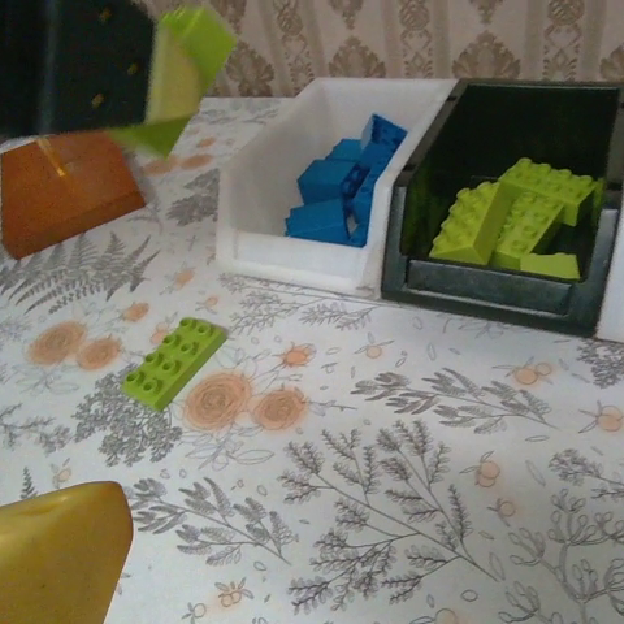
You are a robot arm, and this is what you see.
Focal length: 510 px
- What lateral offset separates the black container @ (572, 126) from the gripper's fingertips?
A) right 140 mm
B) left 140 mm
- A
- If we only count the gripper's forward direction, how far is the black container @ (572, 126) from the fingertips?
A) 308 mm
B) 484 mm
- A
